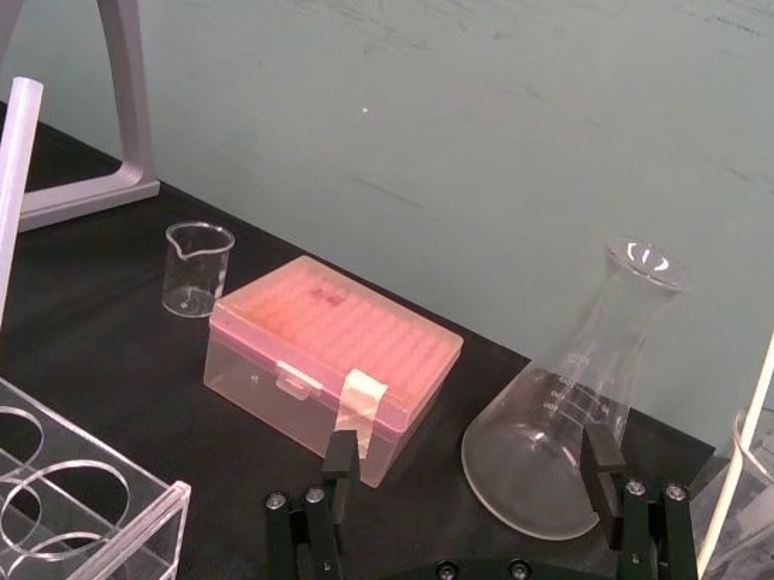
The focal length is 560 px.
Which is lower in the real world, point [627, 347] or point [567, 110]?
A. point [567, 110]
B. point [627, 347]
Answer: B
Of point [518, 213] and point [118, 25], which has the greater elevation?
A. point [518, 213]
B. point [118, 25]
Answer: B
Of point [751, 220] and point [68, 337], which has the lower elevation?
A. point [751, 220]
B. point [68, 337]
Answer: B
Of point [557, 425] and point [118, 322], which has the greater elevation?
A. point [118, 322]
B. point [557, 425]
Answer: B
